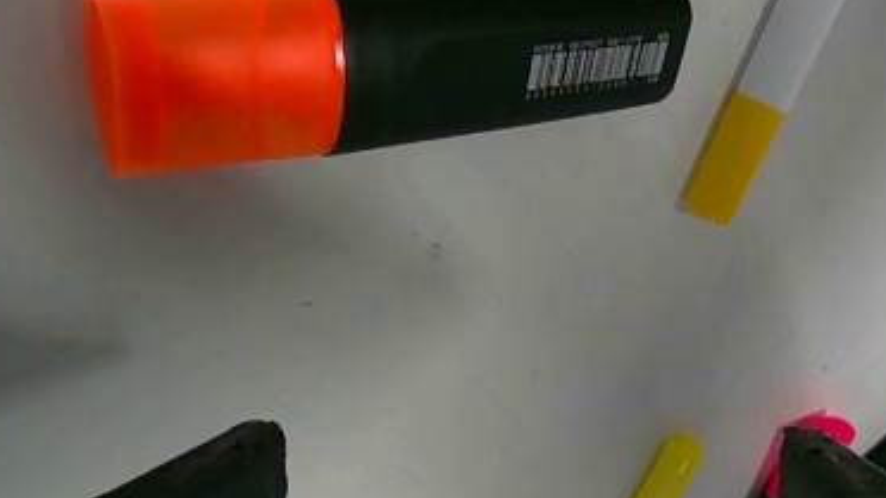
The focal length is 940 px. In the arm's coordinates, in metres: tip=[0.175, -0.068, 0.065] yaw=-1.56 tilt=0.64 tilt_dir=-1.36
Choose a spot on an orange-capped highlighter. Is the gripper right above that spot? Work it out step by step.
Orange-capped highlighter: at (215, 75)
Going straight down, the gripper lands at: (366, 264)
Error right in the picture ≈ -0.021 m
Error up in the picture ≈ 0.054 m
Picture right, in the arm's axes = (cos(yaw), sin(yaw)) = (cos(-1.56), sin(-1.56)) = (0.011, -1.000)
Picture up, in the arm's axes = (-sin(yaw), cos(yaw)) = (1.000, 0.011)
Move = error right * picture right + error up * picture up = -0.021 * (0.011, -1.000) + 0.054 * (1.000, 0.011) = (0.054, 0.022) m
New position = tip + move = (0.175, -0.068) + (0.054, 0.022) = (0.229, -0.046) m
Distance to move = sqrt(0.054^2 + 0.022^2) = 0.058 m
Lined up (within 0.02 m)? 0.058 >= 0.02, so no
